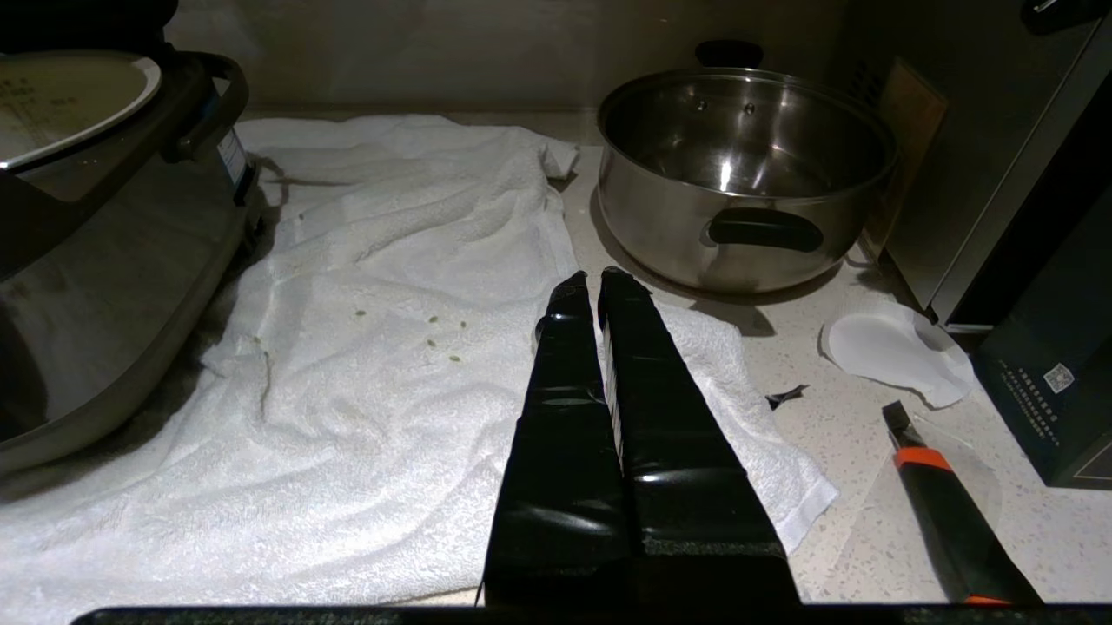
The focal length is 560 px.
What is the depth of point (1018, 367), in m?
0.404
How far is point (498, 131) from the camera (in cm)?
64.8
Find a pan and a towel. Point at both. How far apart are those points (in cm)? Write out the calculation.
Pan: pixel (746, 173), depth ≈ 58.3 cm
Towel: pixel (392, 347), depth ≈ 43.3 cm
Gap across the image ≈ 37.0 cm
Depth gap = 58.3 - 43.3 = 15.0 cm
Distance = √(gap across the image² + depth gap²) = √(37.0² + 15.0²) = 39.9 cm
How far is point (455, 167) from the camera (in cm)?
60.1
